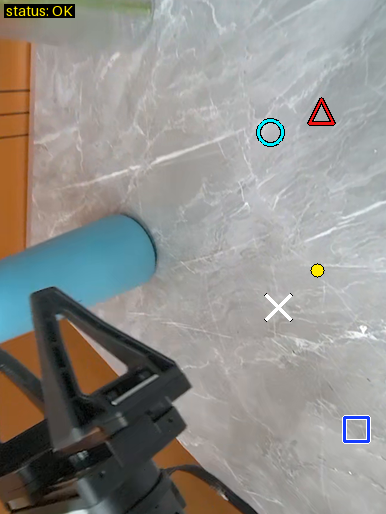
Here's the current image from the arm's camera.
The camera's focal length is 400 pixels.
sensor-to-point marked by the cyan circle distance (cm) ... 34.4
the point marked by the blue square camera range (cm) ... 39.5
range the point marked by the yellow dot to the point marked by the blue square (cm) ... 17.1
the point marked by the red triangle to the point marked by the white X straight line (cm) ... 19.3
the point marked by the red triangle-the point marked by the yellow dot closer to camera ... point marked by the red triangle
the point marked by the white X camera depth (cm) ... 40.7
